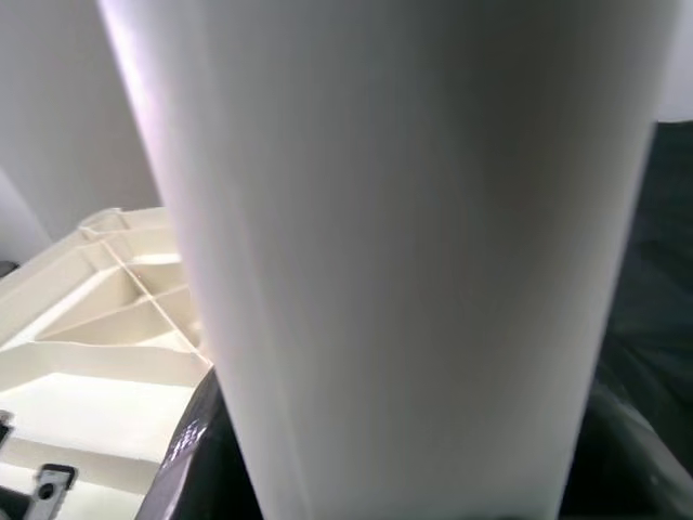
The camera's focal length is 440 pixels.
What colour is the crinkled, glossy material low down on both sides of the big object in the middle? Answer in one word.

Black

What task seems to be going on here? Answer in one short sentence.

The task isn't clear, as a large pale object close to the camera blocks most of the view.

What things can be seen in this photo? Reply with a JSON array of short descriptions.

["large smooth pale grey tapered object", "cream ribbed piece", "shiny black crinkled sheeting", "small metal part with a dark hole", "pale grey background surface"]

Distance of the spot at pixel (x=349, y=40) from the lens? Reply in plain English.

Around 1.4 in.

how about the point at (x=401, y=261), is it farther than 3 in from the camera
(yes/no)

No.

